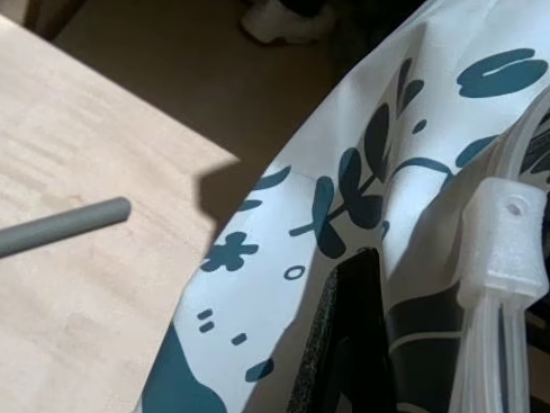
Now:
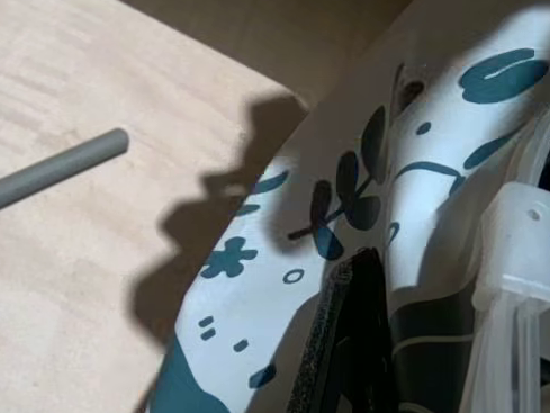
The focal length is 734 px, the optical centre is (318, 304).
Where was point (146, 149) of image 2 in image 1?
[146, 220]
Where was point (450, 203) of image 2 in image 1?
moved
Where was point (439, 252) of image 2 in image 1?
moved
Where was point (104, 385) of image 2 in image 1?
out of view
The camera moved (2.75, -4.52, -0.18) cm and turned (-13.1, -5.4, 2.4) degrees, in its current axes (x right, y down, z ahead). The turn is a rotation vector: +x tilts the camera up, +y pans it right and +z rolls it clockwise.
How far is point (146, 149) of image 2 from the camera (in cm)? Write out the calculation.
In image 1: (146, 220)
Lens distortion: small
Without the rotation = (146, 220) rotated by (13.1, 5.4, -2.4) degrees = (204, 52)
Parallax in y = 52 − 149 = -97 px
Pixels from centre = 52 − 304 = -252 px
Depth = (focal length × move down − pixels from centre × move ahead) / parallax = (734 × (-4.52) − (-252) × (-0.18)) / (-97) = (-3317.68 − 45.36) / (-97) = -3363.04 / (-97) = 34.7 cm
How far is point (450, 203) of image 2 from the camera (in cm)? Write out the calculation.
In image 1: it moved, so can't triangulate
Estimated depth ≈ 9.8 cm
